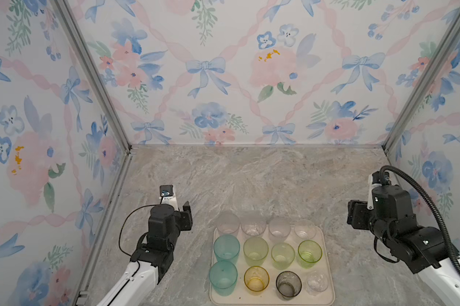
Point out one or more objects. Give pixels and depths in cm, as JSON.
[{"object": "green cup", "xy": [310, 251], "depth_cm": 90.6}, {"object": "yellow cup", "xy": [256, 279], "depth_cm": 85.7}, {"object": "small green cup", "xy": [282, 255], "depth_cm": 90.5}, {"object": "grey smoky cup", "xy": [288, 285], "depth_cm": 84.5}]
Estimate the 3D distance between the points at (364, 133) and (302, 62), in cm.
48.1
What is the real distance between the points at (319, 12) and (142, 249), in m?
0.869
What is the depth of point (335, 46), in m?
0.944
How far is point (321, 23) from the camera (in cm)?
89.0
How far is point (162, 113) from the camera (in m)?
1.153
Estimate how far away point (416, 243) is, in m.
0.492
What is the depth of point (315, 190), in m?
1.095
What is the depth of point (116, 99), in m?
1.096
